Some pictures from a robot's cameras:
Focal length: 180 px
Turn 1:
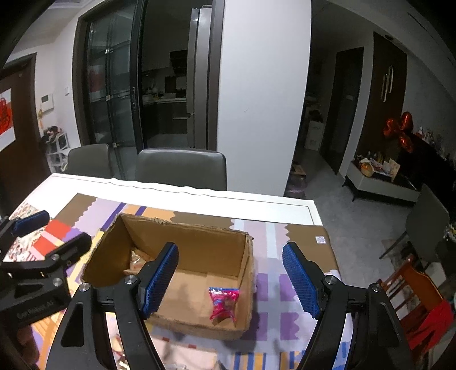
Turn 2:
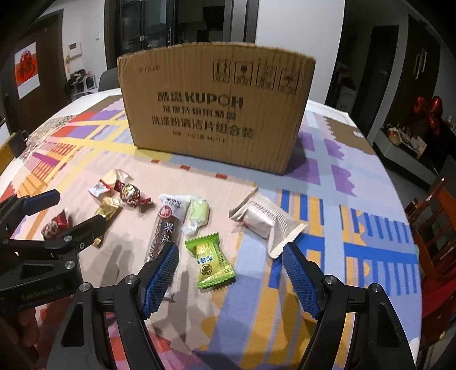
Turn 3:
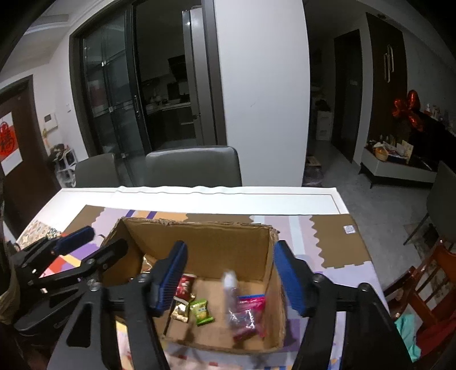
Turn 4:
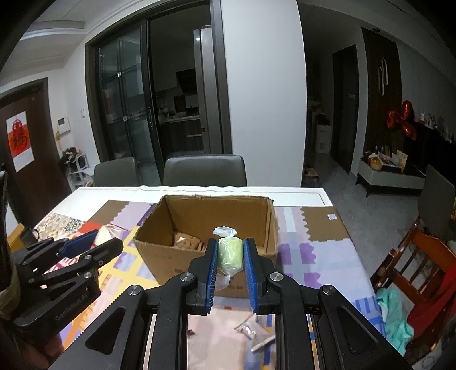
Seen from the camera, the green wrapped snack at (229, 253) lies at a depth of 4.4in.
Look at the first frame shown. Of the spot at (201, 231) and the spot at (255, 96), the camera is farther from the spot at (255, 96).
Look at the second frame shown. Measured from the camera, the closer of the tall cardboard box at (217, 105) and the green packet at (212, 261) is the green packet.
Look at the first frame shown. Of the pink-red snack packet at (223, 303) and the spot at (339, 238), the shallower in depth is the pink-red snack packet at (223, 303).
